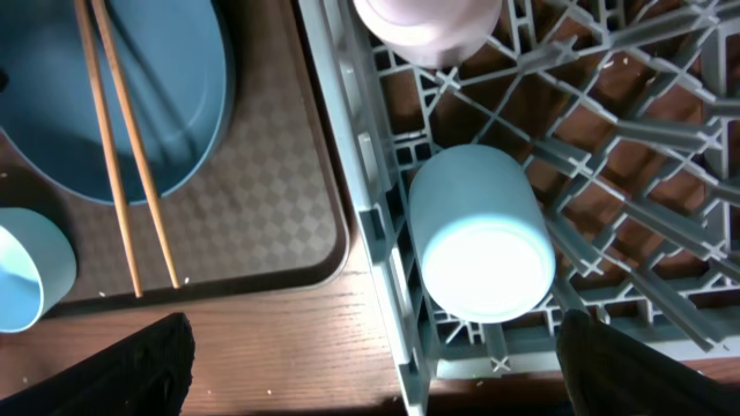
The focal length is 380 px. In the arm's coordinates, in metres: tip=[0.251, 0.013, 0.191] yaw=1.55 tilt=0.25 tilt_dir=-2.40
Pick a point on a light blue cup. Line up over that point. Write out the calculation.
Light blue cup: pixel (479, 231)
Going straight down, the gripper lands at: (408, 202)
Gap right in the picture ~ 0.037 m
Gap up in the picture ~ 0.002 m
Picture right, in the arm's axes = (cos(yaw), sin(yaw)) = (cos(1.55), sin(1.55)) = (0.021, 1.000)
Picture up, in the arm's axes = (-sin(yaw), cos(yaw)) = (-1.000, 0.021)
Move = gap right * picture right + gap up * picture up = 0.037 * (0.021, 1.000) + 0.002 * (-1.000, 0.021) = (-0.001, 0.037) m
New position = tip + move = (0.251, 0.013) + (-0.001, 0.037) = (0.250, 0.050) m
Length of the move = sqrt((-0.001)**2 + 0.037**2) = 0.037 m
Lined up before the move (within 0.02 m)? 0.037 >= 0.02, so no
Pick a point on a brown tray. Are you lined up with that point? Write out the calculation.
Brown tray: pixel (256, 223)
Going straight down, the gripper lands at: (408, 202)
Gap right in the picture ~ -0.131 m
Gap up in the picture ~ -0.037 m
Picture right, in the arm's axes = (cos(yaw), sin(yaw)) = (cos(1.55), sin(1.55)) = (0.021, 1.000)
Picture up, in the arm's axes = (-sin(yaw), cos(yaw)) = (-1.000, 0.021)
Move = gap right * picture right + gap up * picture up = -0.131 * (0.021, 1.000) + (-0.037) * (-1.000, 0.021) = (0.034, -0.132) m
New position = tip + move = (0.251, 0.013) + (0.034, -0.132) = (0.285, -0.119) m
Length of the move = sqrt(0.034**2 + (-0.132)**2) = 0.136 m
Lined up (within 0.02 m)? 0.136 >= 0.02, so no
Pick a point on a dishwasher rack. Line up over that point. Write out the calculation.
Dishwasher rack: pixel (445, 347)
Going straight down, the gripper lands at: (408, 202)
Gap right in the picture ~ 0.032 m
Gap up in the picture ~ -0.129 m
Picture right, in the arm's axes = (cos(yaw), sin(yaw)) = (cos(1.55), sin(1.55)) = (0.021, 1.000)
Picture up, in the arm's axes = (-sin(yaw), cos(yaw)) = (-1.000, 0.021)
Move = gap right * picture right + gap up * picture up = 0.032 * (0.021, 1.000) + (-0.129) * (-1.000, 0.021) = (0.130, 0.029) m
New position = tip + move = (0.251, 0.013) + (0.130, 0.029) = (0.381, 0.042) m
Length of the move = sqrt(0.130**2 + 0.029**2) = 0.133 m
Lined up before the move (within 0.02 m)? 0.133 >= 0.02, so no
